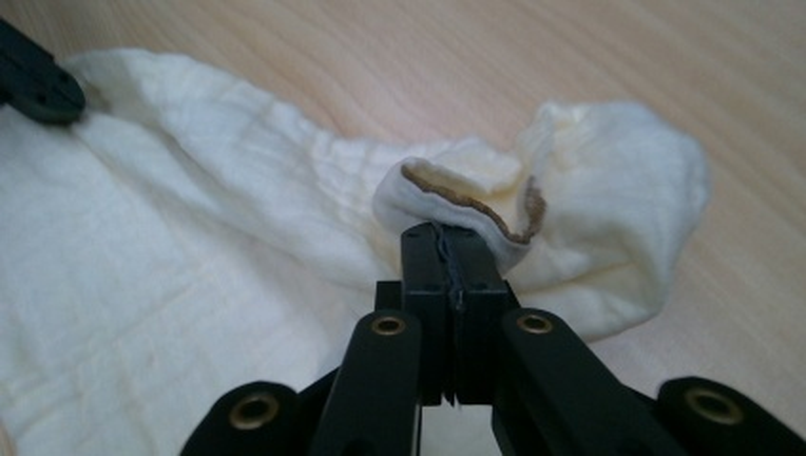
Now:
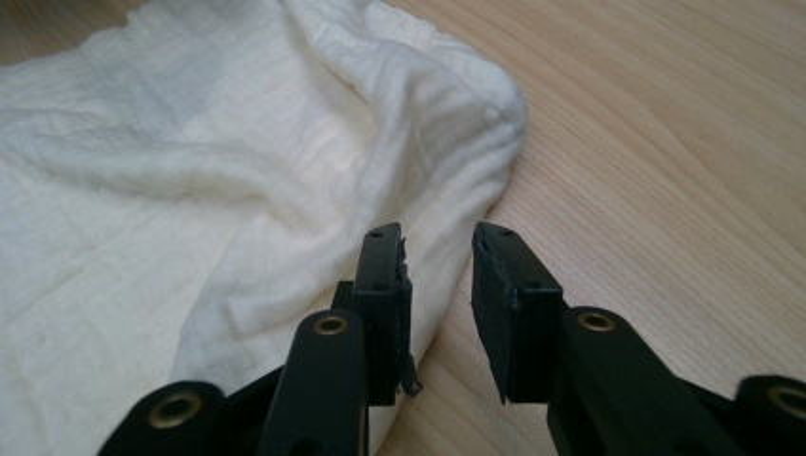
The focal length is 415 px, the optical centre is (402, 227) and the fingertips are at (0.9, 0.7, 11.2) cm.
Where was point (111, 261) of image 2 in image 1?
[215, 281]
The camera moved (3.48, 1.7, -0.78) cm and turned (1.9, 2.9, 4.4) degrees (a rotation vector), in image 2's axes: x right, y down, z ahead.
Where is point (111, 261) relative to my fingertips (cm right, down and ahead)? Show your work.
Match in image 1: (215, 281)
Lens distortion: small
Without the rotation = (215, 281) rotated by (-1.9, -2.9, -4.4) degrees = (193, 312)
Disparity in x = 193 - 111 = 82 px
Pixels from centre = 193 - 402 = -209 px
Depth = (focal length * move right - pixels from centre * move ahead) / disparity = (415 * 3.48 - (-209) * (-0.78)) / 82 = (1444.2 - 163.02) / 82 = 1281.18 / 82 = 15.6 cm
Right of the camera ~ -11.1 cm
Down from the camera ~ 1.3 cm
Offset = (right, down, depth) - fingertips = (-11.1, 1.3, 15.6) - (0.9, 0.7, 11.2) = (-12.0, 0.6, 4.4) cm
Would the fingertips close on that exact spot? no
